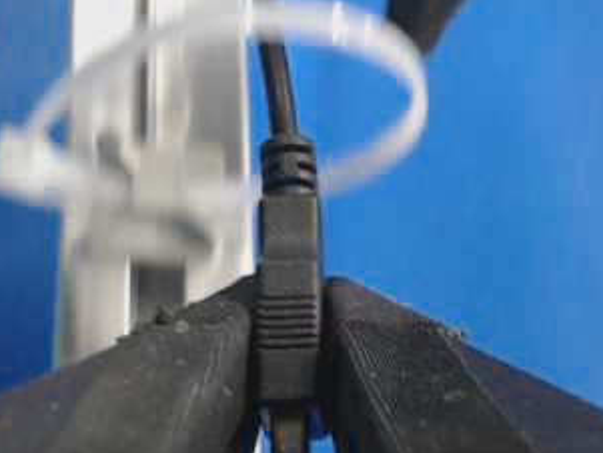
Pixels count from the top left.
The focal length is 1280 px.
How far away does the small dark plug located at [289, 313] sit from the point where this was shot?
0.139 m
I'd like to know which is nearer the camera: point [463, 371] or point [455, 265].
Point [463, 371]
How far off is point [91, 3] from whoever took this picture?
0.217 m
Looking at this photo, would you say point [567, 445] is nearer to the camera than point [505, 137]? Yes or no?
Yes
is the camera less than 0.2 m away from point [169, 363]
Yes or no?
Yes
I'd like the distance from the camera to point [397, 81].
0.244 m
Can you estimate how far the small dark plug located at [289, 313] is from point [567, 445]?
0.060 m
